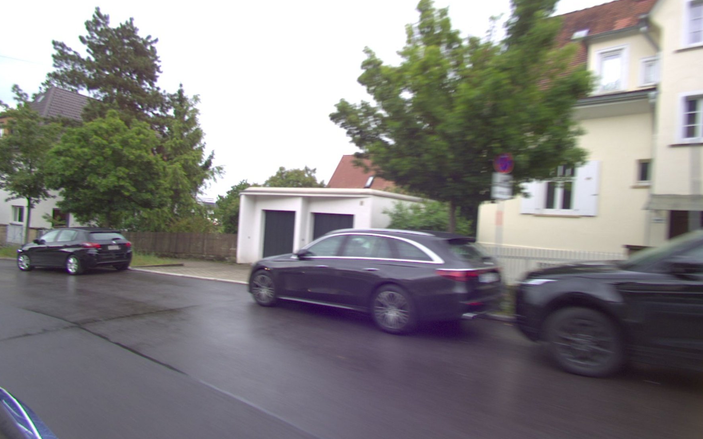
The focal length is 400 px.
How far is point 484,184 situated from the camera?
25.7 feet

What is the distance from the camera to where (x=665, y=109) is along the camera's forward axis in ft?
34.5

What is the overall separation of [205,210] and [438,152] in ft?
66.5

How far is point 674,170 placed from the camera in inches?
406

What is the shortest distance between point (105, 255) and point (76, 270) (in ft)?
2.82

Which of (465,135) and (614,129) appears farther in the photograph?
(614,129)

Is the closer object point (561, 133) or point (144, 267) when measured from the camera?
point (561, 133)

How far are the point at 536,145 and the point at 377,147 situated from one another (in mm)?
3062

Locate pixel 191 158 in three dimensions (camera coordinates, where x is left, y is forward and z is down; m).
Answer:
(9.23, 22.79, -3.43)

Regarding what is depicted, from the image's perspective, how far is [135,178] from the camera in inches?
639

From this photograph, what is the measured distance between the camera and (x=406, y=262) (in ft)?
18.4

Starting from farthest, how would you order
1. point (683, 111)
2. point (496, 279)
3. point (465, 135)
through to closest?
point (683, 111) → point (465, 135) → point (496, 279)

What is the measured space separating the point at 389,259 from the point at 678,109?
9576 millimetres

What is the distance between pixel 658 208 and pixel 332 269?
30.8 ft

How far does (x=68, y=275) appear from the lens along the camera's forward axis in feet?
39.8

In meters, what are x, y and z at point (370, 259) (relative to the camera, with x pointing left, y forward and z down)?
(-0.29, 6.12, 0.60)

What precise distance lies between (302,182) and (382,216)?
6480 mm

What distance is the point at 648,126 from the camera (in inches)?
444

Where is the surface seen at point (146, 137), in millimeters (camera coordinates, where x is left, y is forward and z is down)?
(8639, 16670, -3376)

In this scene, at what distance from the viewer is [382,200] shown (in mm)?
14143

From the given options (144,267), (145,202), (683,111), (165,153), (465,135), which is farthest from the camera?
(165,153)

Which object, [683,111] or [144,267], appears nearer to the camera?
[683,111]

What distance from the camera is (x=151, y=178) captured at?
16.2m
